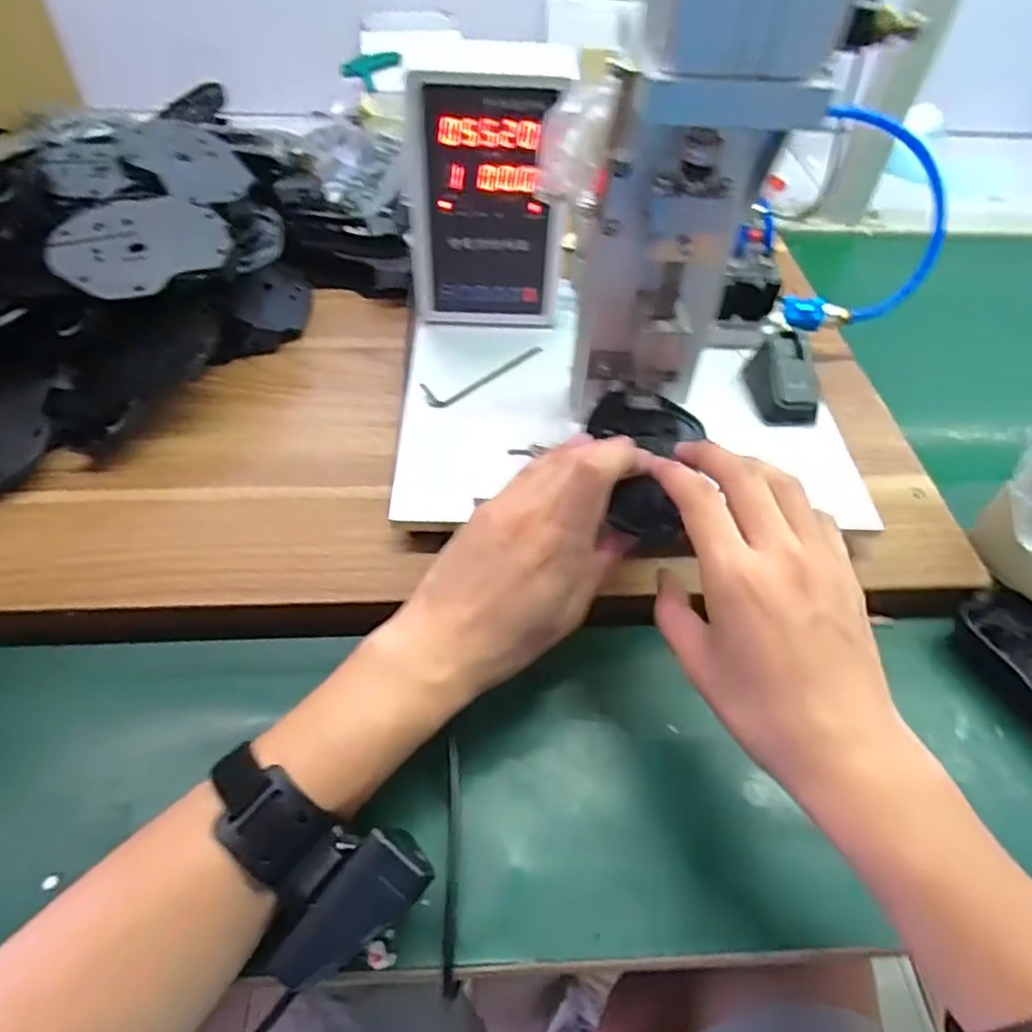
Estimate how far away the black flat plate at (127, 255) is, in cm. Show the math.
Edges: (45, 262), (230, 232)
Actual size ≈ 13.0 cm
Size in the image = sqrt((230 - 45)^2 + (262 - 232)^2) = 187 px
Focal length ≈ 690 px
Depth = focal length * actual size / size in the image = 690 * 13.0 / 187 = 48.0 cm
